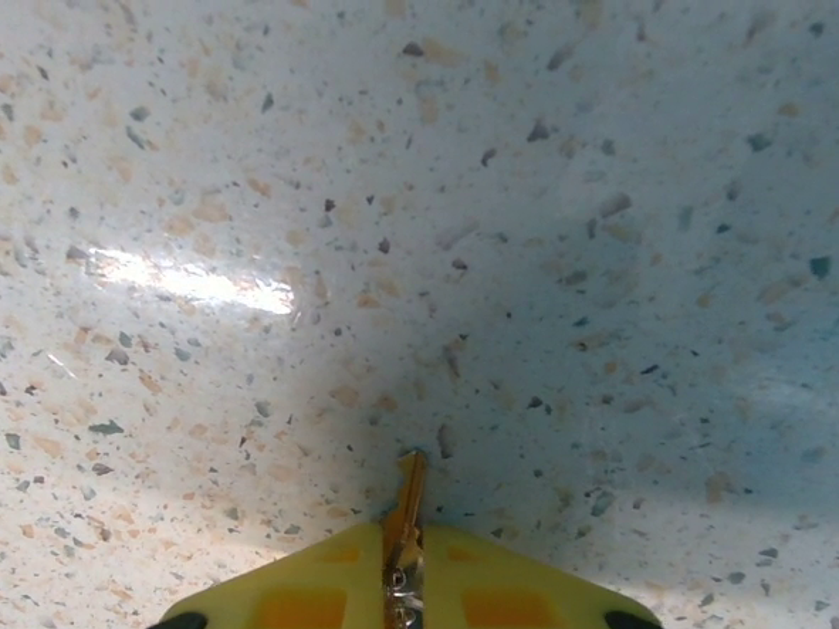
[request] Relative to the gripper, where exactly is the thin key @ x=405, y=517: left/right, above/below, ahead/behind, in cm? Answer in a sentence.
[reply] Travel 0.0 cm to the right, 0.9 cm up and 0.1 cm back.
